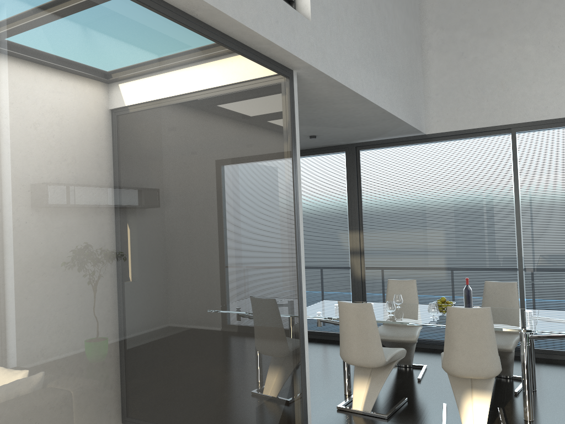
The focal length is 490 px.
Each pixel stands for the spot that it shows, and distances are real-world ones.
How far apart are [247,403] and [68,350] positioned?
1.25 m

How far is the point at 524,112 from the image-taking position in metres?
5.65

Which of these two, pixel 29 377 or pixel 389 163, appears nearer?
pixel 29 377

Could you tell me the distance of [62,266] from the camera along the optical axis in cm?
172

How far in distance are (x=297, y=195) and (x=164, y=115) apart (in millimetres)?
1314

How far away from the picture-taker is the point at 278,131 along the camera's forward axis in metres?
3.14

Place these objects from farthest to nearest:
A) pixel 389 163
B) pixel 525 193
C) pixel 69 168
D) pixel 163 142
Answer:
pixel 389 163 → pixel 525 193 → pixel 163 142 → pixel 69 168

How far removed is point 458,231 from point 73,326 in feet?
16.9

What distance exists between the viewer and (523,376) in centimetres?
392

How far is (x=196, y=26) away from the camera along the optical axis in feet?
8.02

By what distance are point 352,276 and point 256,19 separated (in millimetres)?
4581

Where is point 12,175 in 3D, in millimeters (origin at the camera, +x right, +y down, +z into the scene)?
(-872, -119, 1583)

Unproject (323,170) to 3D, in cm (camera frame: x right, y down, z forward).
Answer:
(58, -59, 690)

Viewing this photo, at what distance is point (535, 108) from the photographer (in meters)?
5.60

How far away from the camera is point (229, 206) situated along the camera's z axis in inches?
104

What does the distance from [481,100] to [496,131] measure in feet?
1.36

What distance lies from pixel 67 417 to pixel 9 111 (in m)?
1.06

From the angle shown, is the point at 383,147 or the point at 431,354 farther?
the point at 383,147

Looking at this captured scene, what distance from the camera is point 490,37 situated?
5828mm

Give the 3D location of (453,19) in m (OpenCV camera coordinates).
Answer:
(2.11, -2.37, 6.03)

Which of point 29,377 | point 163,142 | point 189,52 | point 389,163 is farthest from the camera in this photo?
point 389,163

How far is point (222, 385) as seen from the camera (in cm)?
250

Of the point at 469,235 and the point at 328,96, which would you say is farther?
the point at 469,235
